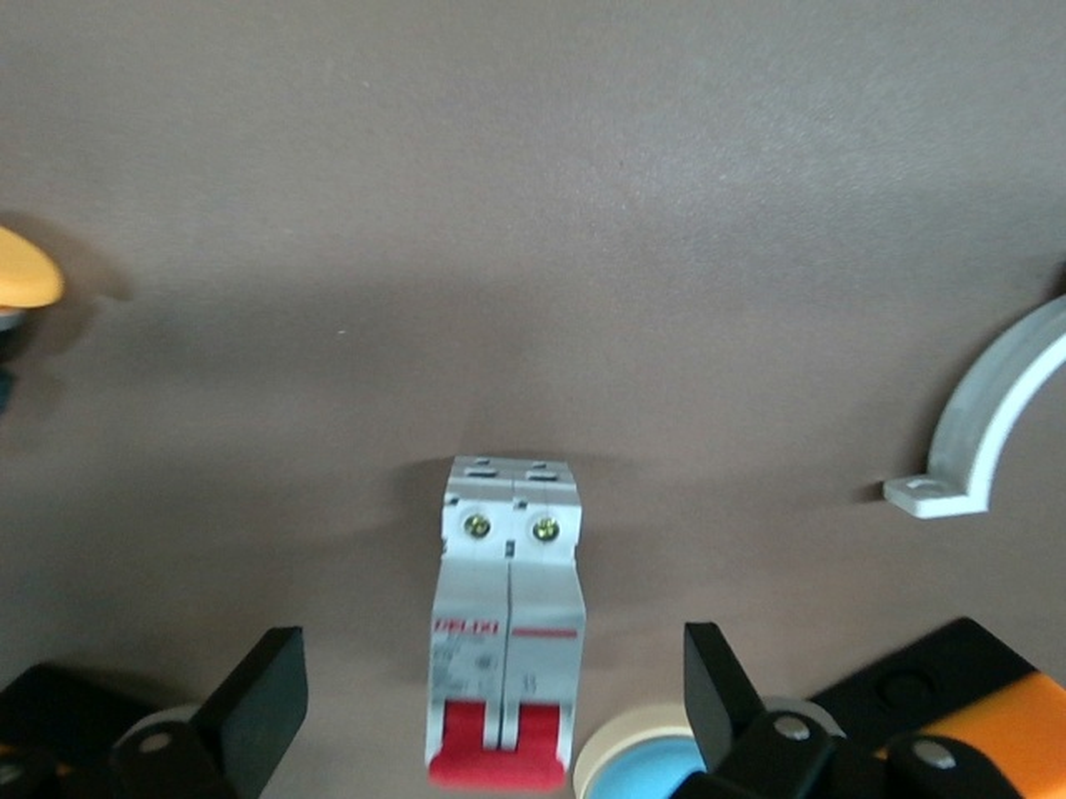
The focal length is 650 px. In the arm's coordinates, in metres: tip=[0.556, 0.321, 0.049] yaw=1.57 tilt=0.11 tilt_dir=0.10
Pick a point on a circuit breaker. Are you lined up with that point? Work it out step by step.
Circuit breaker: pixel (507, 668)
Where the gripper would land: (494, 636)
Offset right in the picture: about 0.004 m
Offset up in the picture: about 0.000 m
Picture right, in the arm's axes = (cos(yaw), sin(yaw)) = (cos(1.57), sin(1.57)) = (0.001, 1.000)
Picture up, in the arm's axes = (-sin(yaw), cos(yaw)) = (-1.000, 0.001)
Move = offset right * picture right + offset up * picture up = 0.004 * (0.001, 1.000) + 0.000 * (-1.000, 0.001) = (0.000, 0.004) m
Target = tip + move = (0.556, 0.321) + (0.000, 0.004) = (0.556, 0.325) m
Length of the move = sqrt(0.000^2 + 0.004^2) = 0.004 m
Lined up (within 0.02 m)? 0.004 < 0.02, so yes
